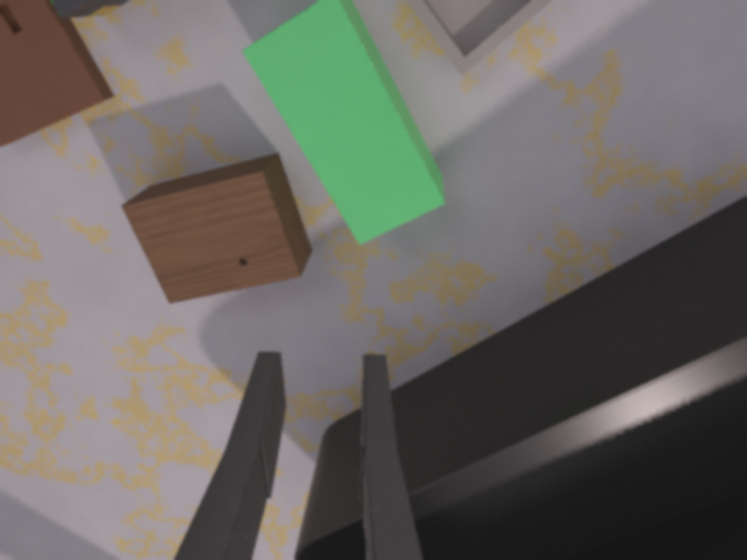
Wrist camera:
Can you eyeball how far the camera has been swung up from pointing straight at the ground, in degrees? 28
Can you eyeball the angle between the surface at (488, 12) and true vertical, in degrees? 90
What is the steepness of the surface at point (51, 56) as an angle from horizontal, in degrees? 0
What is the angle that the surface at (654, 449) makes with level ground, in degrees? 0
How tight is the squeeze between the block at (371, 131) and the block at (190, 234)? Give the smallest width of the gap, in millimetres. 25
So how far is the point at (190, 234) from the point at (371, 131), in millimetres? 108
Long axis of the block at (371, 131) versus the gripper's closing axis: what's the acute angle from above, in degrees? 59
